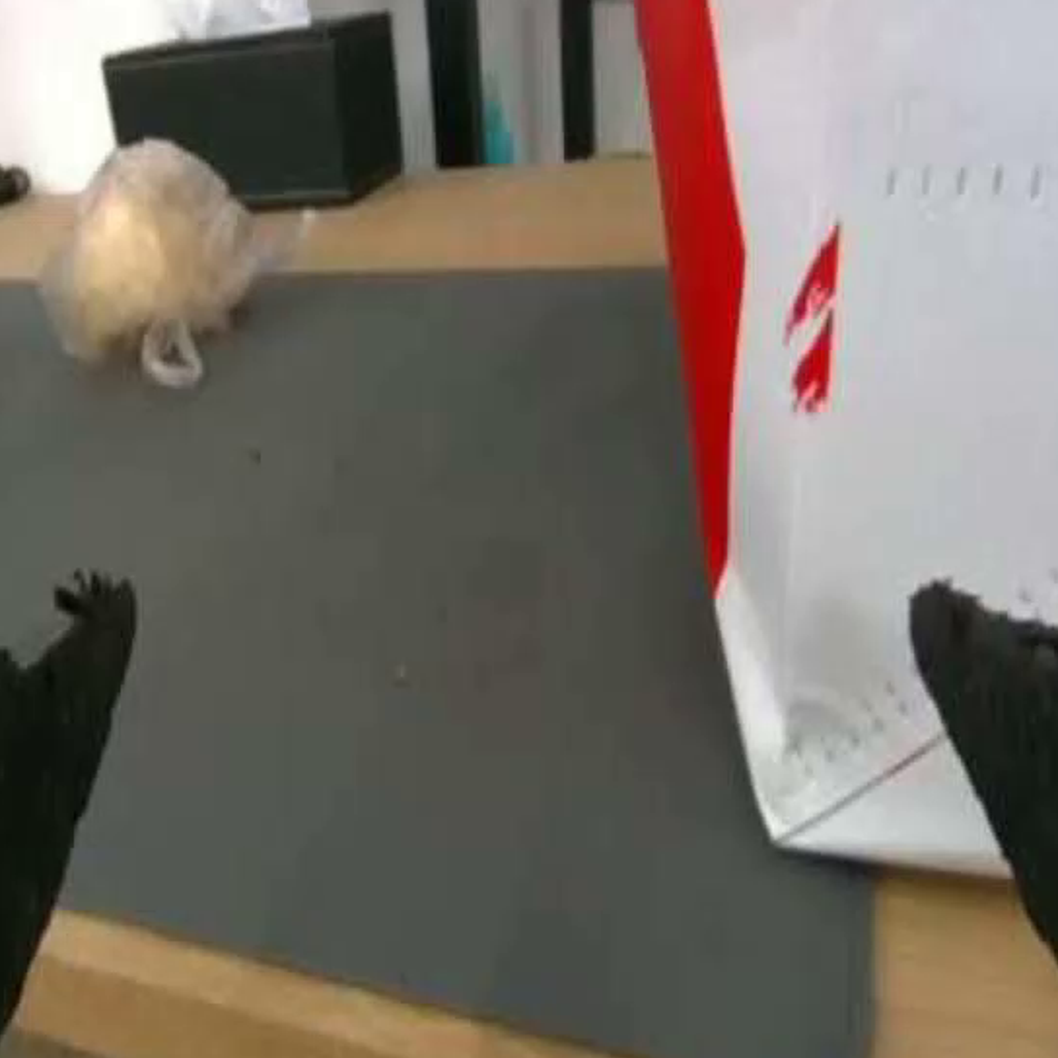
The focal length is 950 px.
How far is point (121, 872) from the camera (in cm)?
23.1
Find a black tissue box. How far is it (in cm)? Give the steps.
Position in the image: (288, 111)
Opposite edges: (120, 143), (395, 102)
Size in the image = sqrt((395 - 120)^2 + (143 - 102)^2) = 278 px
Physical size ≈ 22.4 cm
Distance from the camera = focal length * physical size / size in the image = 950 * 22.4 / 278 = 76.5 cm
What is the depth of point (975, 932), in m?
0.185
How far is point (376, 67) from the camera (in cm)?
75.5
